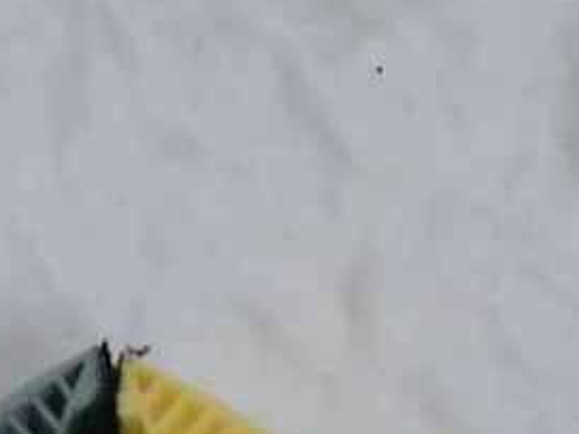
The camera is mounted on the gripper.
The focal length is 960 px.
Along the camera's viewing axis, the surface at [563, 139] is 14.4 centimeters out.
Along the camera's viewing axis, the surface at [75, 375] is 12.3 centimeters out.
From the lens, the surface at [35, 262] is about 14.3 centimeters away.
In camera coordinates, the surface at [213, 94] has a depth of 14.6 centimeters.
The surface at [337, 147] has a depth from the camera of 14.5 centimeters.
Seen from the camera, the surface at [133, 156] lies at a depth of 14.5 centimeters.
